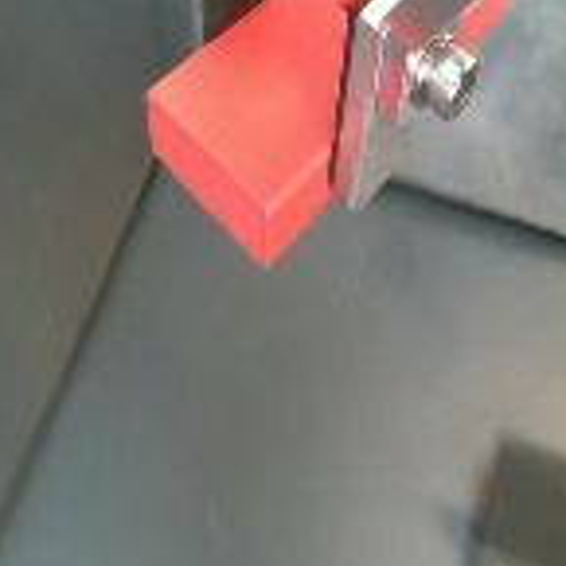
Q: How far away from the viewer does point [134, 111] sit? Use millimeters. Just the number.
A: 354
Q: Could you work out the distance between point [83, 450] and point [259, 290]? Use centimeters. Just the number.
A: 11.1
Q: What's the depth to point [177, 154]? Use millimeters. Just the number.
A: 144
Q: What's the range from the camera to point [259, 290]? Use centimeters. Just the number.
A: 34.1
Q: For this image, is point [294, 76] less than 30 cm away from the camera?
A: Yes
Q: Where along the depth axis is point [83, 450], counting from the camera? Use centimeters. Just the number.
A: 29.5
